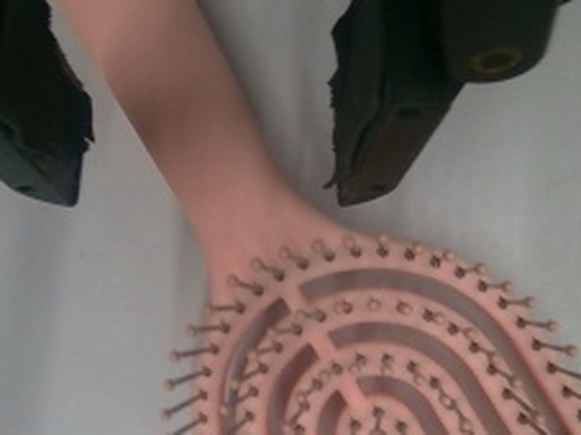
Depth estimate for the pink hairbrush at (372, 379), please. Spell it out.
Eleven centimetres
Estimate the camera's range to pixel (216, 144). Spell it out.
Eleven centimetres
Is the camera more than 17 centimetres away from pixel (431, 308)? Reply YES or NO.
NO
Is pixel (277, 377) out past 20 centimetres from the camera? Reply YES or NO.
NO
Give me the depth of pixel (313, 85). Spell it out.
Thirteen centimetres
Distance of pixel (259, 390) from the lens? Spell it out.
Ten centimetres
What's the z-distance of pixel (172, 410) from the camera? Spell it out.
Twelve centimetres
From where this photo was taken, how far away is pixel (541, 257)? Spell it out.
Twelve centimetres
